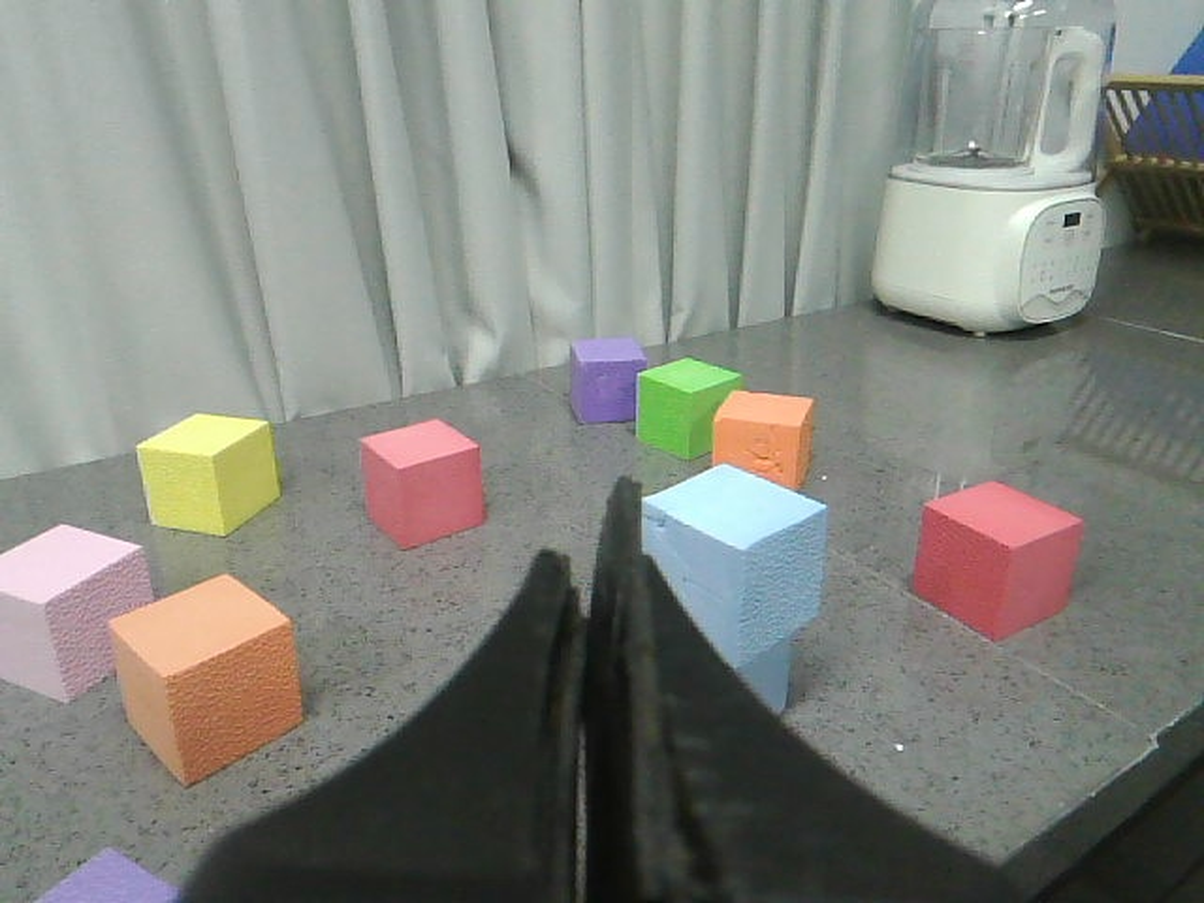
**If a tool sweeps the smoother block at pixel (207,653) leftward in the camera image, does the smoother block at pixel (207,653) get closer to the purple pebbled cube at pixel (604,365)?**
No

**If the rule is 'grab the purple pebbled cube at pixel (604,365) unless it is closer to the camera than the large red cube at pixel (998,554)', should the purple pebbled cube at pixel (604,365) be grabbed?**
Yes

**One person says the blue block at pixel (734,540) is left of the smoother block at pixel (207,653) in the camera view; another says right. Which word did the mistaken person use: left or right?**
Left

**If fog creeps into the image from the top edge, which of the purple pebbled cube at pixel (604,365) or the large red cube at pixel (998,554) is swallowed first?**
The purple pebbled cube

